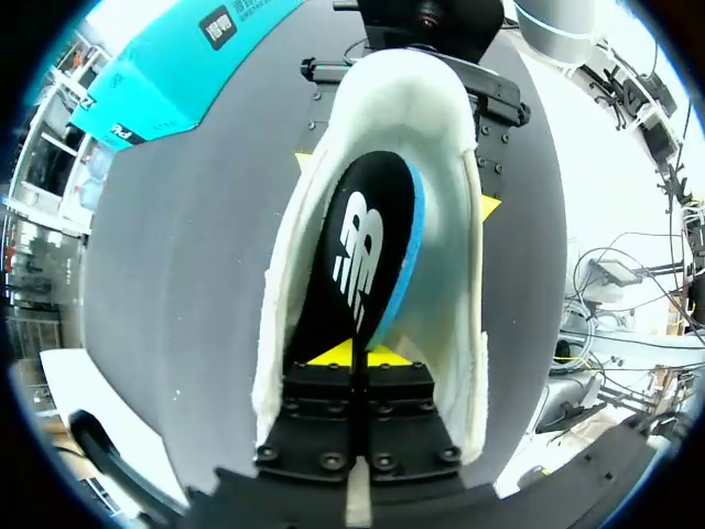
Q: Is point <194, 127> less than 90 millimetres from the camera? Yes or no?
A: no
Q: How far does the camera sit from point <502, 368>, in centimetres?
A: about 14.5 centimetres
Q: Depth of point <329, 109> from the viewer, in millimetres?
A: about 117 millimetres
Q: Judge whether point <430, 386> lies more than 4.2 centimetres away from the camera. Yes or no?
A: yes
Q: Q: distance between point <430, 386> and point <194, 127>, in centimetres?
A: about 32.5 centimetres
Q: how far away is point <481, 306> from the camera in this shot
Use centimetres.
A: about 15.3 centimetres
